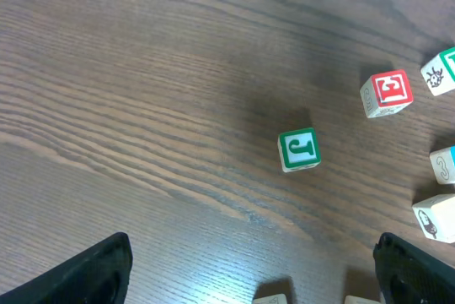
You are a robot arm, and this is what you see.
If pixels are streamed from the bottom row upward, does the green block at x=297, y=142 arrive after the cube at x=449, y=222?
Yes.

If this image were a map with north pointing up, which of the cube at x=449, y=222 or the green block at x=297, y=142 would lie further north?
The green block.

Measuring how far the cube at x=449, y=222 is from the green block at x=297, y=142, with the tape's end hooked on the green block at x=297, y=142, which way does the tape run across the photo: right or left?
Right.

If you cut the photo in half but wanted to keep the green block at x=297, y=142, which half would you throw away, left or right?
Left.

